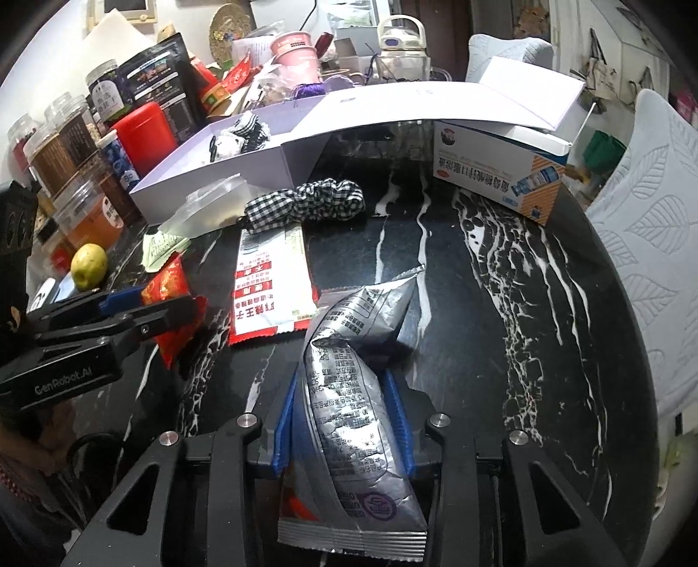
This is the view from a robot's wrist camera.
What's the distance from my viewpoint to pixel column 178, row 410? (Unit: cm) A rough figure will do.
13 cm
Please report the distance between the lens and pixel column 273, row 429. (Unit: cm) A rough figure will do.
7 cm
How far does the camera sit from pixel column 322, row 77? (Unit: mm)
402 mm
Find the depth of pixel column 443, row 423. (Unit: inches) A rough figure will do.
3 in
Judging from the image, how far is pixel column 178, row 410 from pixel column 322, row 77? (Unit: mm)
577 mm
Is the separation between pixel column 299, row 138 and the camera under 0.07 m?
No
